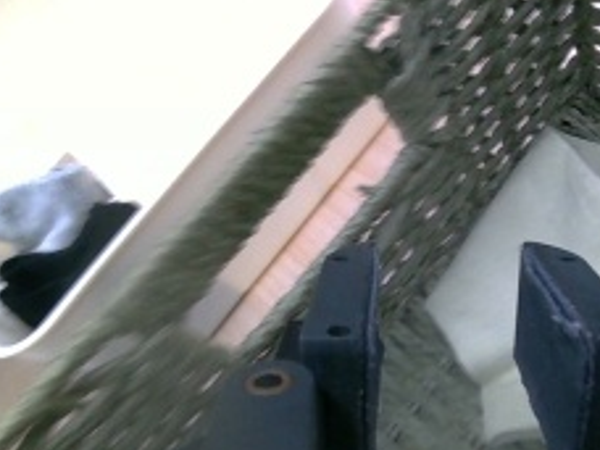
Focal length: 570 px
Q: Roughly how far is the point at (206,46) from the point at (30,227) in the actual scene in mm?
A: 148 mm
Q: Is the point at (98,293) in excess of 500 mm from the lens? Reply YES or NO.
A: NO
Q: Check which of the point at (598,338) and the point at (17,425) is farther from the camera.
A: the point at (17,425)
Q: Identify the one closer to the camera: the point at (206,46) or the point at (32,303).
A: the point at (32,303)
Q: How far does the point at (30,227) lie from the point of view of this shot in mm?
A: 281 mm
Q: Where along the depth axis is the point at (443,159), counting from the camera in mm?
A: 181 mm
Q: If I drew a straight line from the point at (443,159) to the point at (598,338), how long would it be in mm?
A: 121 mm
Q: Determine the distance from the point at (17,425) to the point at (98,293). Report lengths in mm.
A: 82 mm
